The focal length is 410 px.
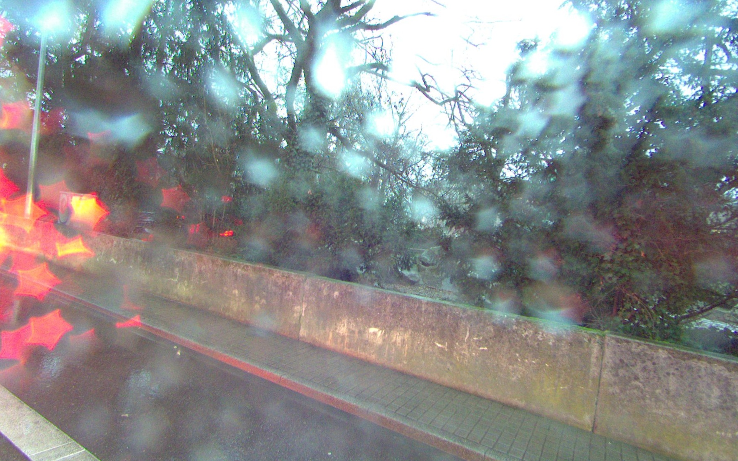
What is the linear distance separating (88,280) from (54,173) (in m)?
7.80

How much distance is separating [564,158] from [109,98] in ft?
29.1

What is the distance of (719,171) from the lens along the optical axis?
4.50 m

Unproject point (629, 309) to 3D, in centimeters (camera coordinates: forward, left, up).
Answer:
(503, -323, -94)

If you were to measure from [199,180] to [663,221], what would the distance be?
7.80 m

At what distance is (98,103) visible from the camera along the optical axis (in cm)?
872

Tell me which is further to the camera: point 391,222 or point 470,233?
point 391,222

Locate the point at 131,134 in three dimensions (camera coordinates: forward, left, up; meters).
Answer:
(8.38, 4.87, 1.90)

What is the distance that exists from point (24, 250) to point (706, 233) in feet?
41.3

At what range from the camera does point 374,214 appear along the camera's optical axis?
6040 millimetres

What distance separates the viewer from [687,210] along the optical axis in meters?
5.13

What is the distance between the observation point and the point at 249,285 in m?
5.61

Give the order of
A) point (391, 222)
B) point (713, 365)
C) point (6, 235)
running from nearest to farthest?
point (713, 365) → point (391, 222) → point (6, 235)

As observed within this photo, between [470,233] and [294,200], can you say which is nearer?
[470,233]

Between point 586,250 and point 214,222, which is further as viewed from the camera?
point 214,222

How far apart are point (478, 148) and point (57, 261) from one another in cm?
878

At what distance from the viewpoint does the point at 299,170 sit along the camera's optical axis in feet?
25.7

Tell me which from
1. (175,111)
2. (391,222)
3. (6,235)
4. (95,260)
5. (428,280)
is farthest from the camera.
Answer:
(428,280)

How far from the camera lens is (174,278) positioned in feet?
21.1

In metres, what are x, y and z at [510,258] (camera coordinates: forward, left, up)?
(6.00, -2.09, -0.40)

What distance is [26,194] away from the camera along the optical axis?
13042 millimetres

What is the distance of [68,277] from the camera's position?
809 centimetres

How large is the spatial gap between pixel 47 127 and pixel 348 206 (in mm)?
11899
